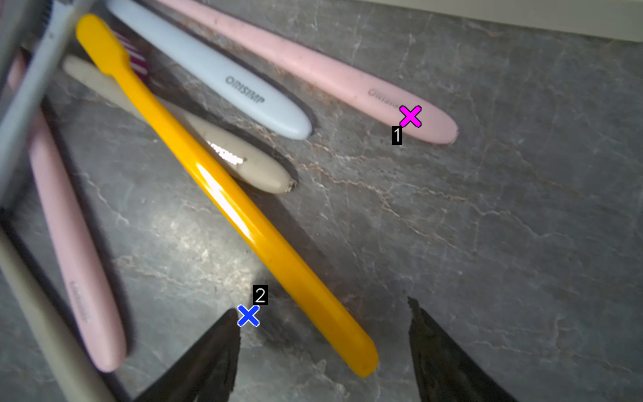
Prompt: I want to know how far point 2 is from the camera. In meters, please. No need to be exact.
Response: ~0.11 m

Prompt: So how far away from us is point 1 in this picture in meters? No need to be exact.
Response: ~0.10 m

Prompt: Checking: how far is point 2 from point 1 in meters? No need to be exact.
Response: ~0.11 m

